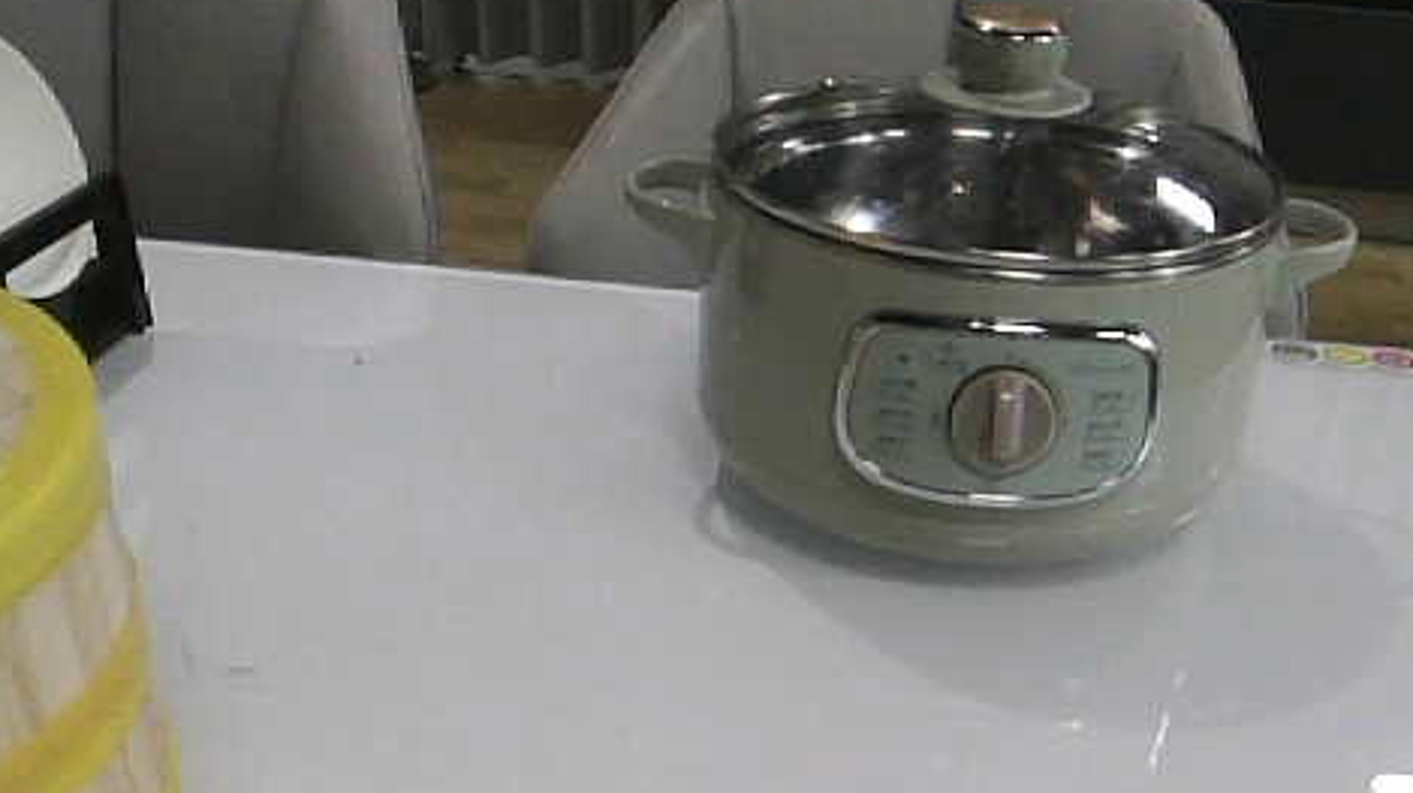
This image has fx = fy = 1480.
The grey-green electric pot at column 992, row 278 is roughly 25.1 cm across.
